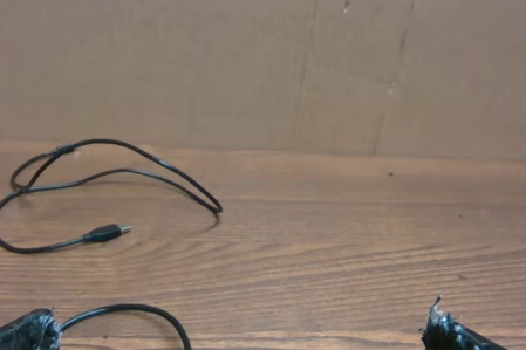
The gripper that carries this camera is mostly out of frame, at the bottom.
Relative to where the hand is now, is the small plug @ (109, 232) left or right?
left
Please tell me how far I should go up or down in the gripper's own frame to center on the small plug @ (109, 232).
13.1 centimetres down
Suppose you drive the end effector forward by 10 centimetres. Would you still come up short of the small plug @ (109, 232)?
yes
